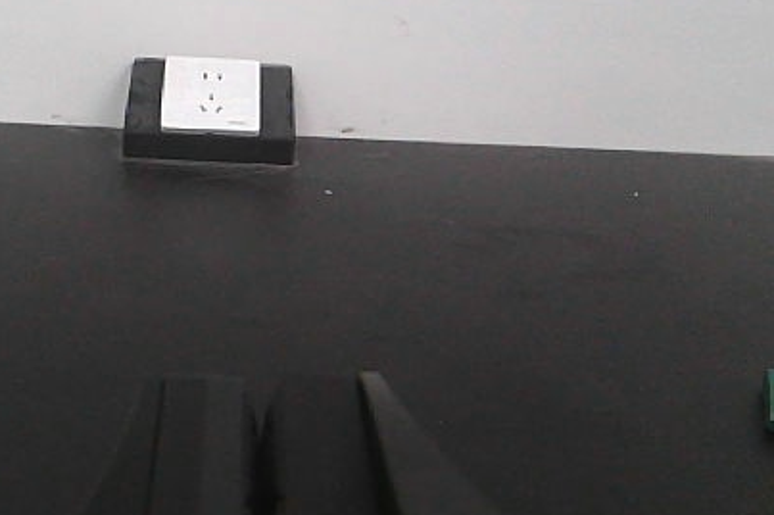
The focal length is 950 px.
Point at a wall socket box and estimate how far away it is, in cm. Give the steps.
Location: (223, 110)
Opposite edges: (127, 106), (292, 113)
Apparent span = √((292 - 127)² + (113 - 106)²) = 165 px
Actual span ≈ 13.9 cm
Distance = focal length × actual span / apparent span = 950 × 13.9 / 165 = 80.0 cm
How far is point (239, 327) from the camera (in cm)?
50.9
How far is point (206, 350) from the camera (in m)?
0.486
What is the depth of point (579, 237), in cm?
65.5
